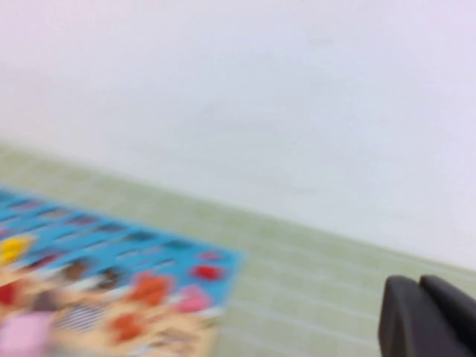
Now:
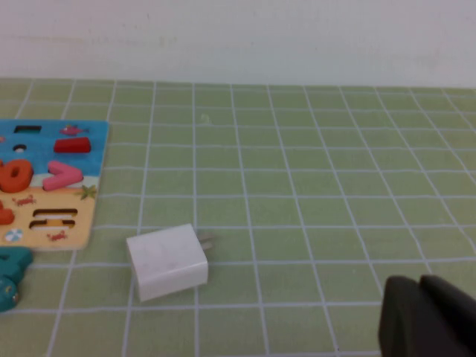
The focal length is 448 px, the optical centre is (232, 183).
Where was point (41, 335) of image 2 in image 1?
out of view
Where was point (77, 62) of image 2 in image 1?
[230, 192]
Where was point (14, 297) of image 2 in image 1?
out of view
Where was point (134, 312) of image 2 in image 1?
out of view
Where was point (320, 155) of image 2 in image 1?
hidden
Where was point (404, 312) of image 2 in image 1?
on the gripper
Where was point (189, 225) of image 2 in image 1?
out of view
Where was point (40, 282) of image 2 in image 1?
out of view
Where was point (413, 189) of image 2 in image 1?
out of view
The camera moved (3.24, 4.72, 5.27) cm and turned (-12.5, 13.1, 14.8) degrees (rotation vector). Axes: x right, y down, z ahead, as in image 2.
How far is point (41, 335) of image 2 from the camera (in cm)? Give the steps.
Same point in image 1: out of view, so can't triangulate
Estimated depth ≈ 32.0 cm
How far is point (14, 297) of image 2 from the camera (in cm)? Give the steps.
Same point in image 1: out of view, so can't triangulate
Estimated depth ≈ 33.2 cm
